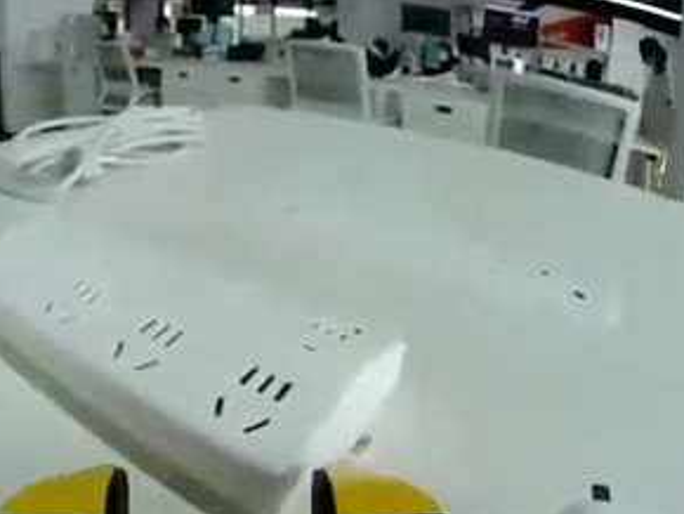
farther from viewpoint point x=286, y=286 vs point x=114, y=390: Point x=286, y=286
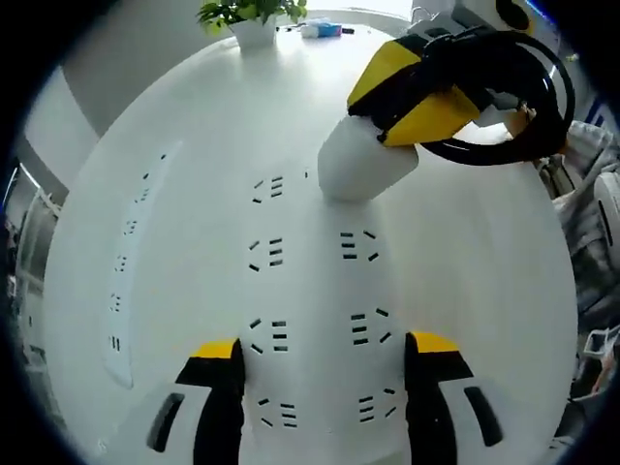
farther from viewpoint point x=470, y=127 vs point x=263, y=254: Point x=470, y=127
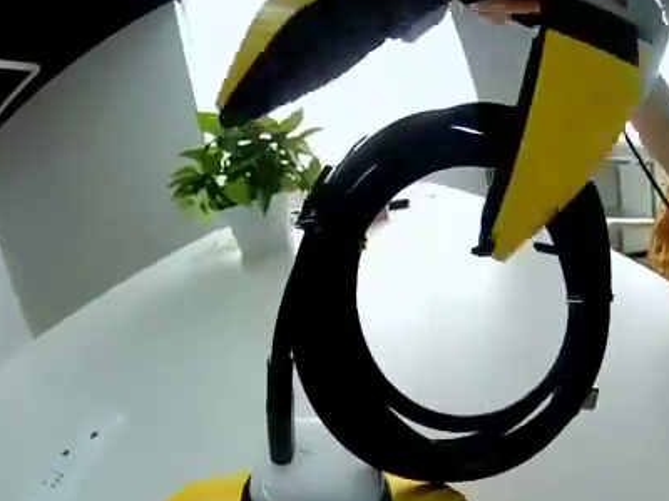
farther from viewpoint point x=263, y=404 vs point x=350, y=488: Point x=263, y=404
